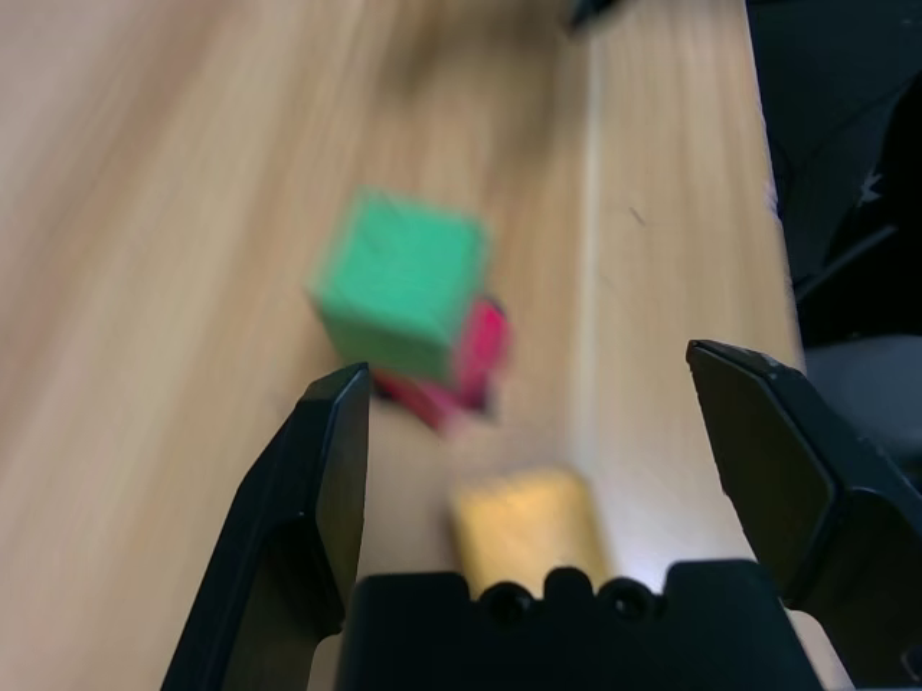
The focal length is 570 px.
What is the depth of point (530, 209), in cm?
26.6
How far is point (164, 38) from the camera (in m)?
0.31
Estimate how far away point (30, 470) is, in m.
0.20
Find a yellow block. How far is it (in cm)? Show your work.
Location: (523, 526)
Edge pixels: (459, 553), (595, 522)
Size in pixels = √((595 - 459)² + (553 - 522)²) = 139 px
Actual size ≈ 4.3 cm
Distance from the camera = focal length · actual size / size in pixels = 570 · 4.3 / 139 = 17.6 cm
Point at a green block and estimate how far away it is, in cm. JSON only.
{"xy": [398, 287], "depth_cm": 16.4}
